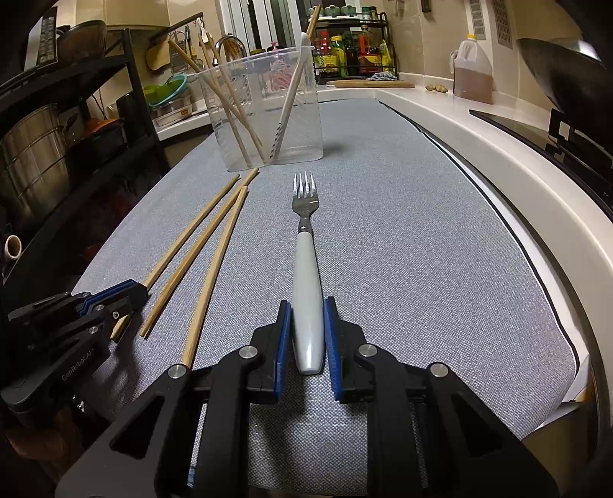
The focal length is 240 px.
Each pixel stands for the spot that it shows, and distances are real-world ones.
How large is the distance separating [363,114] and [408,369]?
533 millimetres

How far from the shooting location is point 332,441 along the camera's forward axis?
78 mm

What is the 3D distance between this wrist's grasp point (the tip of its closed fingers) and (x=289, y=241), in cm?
6.8

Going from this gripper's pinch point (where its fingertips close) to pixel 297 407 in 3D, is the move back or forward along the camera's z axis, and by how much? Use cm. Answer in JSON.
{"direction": "back", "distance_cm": 3.7}

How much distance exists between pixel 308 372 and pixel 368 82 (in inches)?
33.03

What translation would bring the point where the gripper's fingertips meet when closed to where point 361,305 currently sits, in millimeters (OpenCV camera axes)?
(31, -5, 1)

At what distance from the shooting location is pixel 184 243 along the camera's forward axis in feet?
0.662

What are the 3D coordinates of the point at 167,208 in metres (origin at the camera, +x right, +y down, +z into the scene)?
(-0.183, -0.056, 0.266)

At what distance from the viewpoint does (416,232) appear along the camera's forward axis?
0.543 feet

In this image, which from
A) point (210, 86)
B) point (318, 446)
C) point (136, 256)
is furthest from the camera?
point (210, 86)

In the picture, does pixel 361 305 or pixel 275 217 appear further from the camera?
pixel 275 217

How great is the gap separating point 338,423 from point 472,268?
0.421 ft

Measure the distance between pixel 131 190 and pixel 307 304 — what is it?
97.8 cm

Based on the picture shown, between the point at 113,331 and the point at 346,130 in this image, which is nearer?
the point at 113,331

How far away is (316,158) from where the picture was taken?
0.295 meters

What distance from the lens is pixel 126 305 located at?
126 mm

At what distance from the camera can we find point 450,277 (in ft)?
0.429

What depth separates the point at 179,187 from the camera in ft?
1.018

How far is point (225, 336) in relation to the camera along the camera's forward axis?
12.6cm

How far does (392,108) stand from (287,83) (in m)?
0.368

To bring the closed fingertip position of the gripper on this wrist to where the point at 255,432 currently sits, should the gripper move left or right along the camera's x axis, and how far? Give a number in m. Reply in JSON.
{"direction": "left", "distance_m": 0.025}

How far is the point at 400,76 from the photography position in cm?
79.7

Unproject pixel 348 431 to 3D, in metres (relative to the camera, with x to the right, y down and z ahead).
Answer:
(0.018, 0.080, 0.080)

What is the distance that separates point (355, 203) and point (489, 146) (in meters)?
0.160

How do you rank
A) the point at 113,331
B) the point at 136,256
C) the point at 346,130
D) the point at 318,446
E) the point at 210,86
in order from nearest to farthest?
1. the point at 318,446
2. the point at 113,331
3. the point at 136,256
4. the point at 210,86
5. the point at 346,130

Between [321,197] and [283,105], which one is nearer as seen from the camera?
[321,197]

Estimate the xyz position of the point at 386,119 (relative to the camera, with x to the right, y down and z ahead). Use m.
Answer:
(0.165, -0.272, 0.411)
